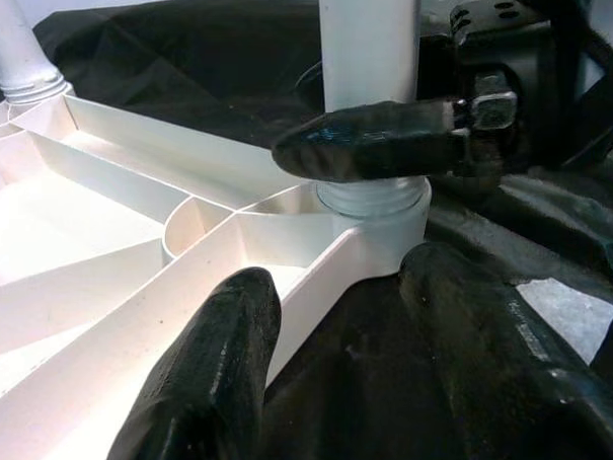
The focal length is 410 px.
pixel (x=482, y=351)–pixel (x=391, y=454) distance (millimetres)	84
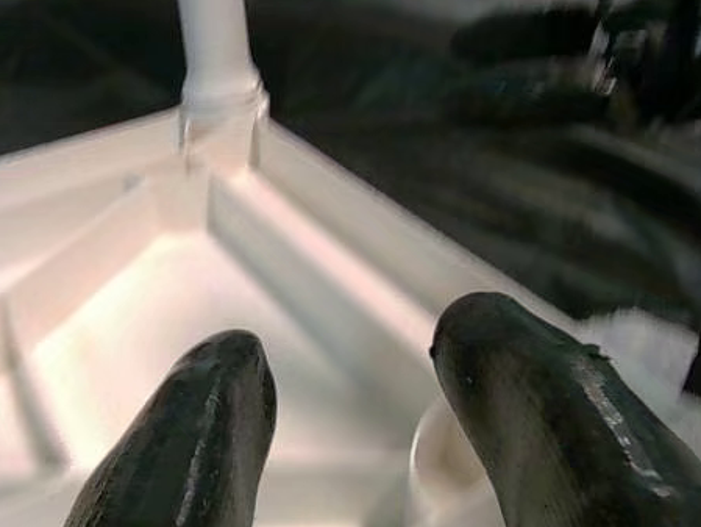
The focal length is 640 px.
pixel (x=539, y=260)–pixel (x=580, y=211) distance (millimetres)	43
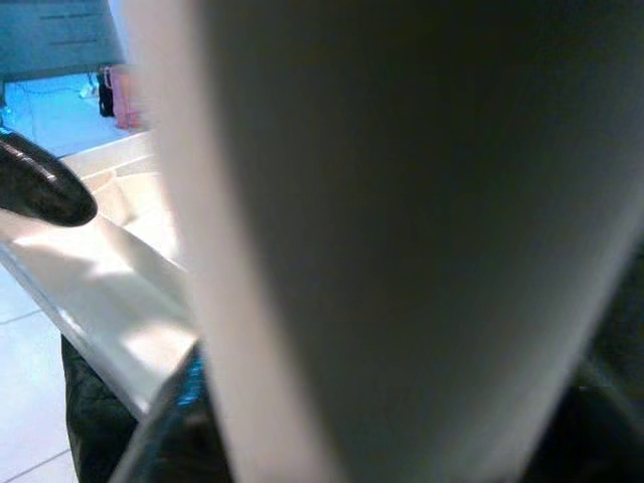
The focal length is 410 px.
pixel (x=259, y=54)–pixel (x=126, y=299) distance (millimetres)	201
